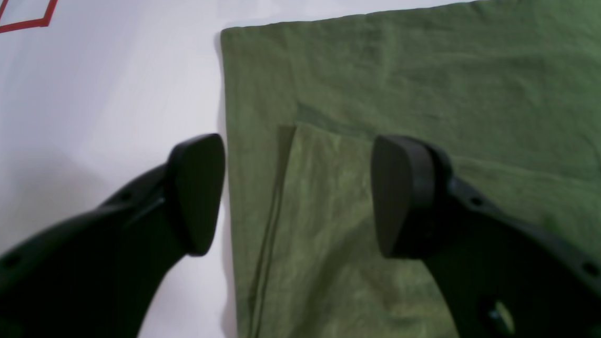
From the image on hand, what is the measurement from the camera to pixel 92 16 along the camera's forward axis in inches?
11.43

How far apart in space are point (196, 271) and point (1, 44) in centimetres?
32.8

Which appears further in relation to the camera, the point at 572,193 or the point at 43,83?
the point at 43,83

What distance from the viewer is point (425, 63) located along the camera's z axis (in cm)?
23.5

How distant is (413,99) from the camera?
0.745 feet

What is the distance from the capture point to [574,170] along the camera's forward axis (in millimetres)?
198

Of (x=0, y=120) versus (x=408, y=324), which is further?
(x=0, y=120)

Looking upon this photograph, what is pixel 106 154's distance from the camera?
0.779ft

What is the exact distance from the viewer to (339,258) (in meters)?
0.19

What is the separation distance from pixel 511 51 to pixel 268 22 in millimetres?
208

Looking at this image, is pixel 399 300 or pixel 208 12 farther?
pixel 208 12

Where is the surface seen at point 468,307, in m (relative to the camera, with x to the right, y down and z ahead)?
(0.044, 0.036, 0.074)

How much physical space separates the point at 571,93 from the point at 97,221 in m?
0.30

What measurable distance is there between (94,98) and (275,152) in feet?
0.58

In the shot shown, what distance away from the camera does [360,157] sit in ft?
0.71

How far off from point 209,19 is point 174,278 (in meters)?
0.23

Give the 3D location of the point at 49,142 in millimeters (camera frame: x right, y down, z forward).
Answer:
(-220, -23, 249)

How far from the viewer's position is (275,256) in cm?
19.6

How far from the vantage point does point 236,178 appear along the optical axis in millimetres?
218

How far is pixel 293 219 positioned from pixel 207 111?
0.12 meters

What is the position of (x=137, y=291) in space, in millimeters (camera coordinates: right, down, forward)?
(-42, 32, 73)
